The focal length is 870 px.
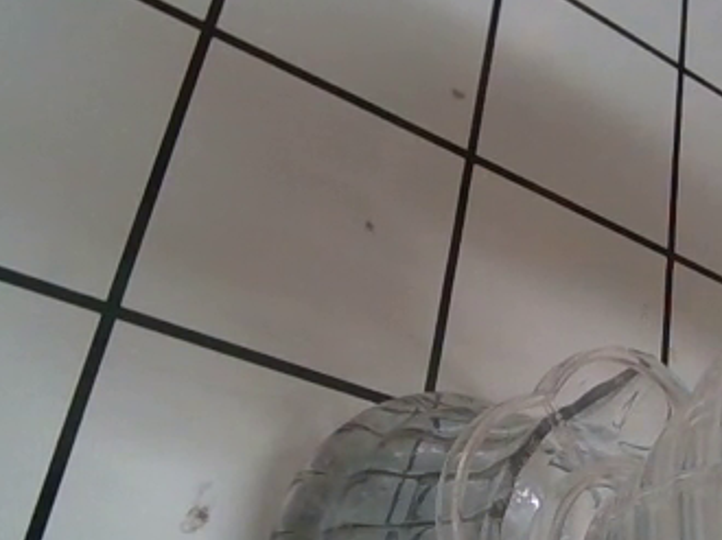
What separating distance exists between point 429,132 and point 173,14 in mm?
92

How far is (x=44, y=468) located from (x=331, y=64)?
0.161m

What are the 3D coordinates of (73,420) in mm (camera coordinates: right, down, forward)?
(-73, 39, 232)

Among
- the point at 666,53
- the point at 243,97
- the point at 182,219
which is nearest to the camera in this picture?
the point at 182,219

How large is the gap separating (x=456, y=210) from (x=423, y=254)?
24 millimetres

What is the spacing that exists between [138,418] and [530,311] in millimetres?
141

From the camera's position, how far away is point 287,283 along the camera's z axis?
27.1 cm

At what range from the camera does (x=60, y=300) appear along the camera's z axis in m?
0.242

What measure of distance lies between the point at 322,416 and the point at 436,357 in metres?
0.046

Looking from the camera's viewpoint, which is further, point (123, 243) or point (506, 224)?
point (506, 224)

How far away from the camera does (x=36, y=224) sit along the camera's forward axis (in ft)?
0.808

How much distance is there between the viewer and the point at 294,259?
275 mm

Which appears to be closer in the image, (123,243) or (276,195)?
(123,243)

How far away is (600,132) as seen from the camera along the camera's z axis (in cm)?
35.5

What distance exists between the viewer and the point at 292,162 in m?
0.287

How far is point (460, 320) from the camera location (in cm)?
29.4

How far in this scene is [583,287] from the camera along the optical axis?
0.323 metres

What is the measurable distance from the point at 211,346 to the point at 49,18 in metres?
0.106

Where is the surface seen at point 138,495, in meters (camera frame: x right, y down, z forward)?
(-0.057, 0.059, 0.232)

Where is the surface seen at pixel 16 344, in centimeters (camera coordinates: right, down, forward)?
(-8.7, 2.0, 23.3)

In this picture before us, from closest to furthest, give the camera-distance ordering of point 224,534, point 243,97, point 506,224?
point 224,534
point 243,97
point 506,224

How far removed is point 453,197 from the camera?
1.018ft

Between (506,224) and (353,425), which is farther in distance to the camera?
(506,224)
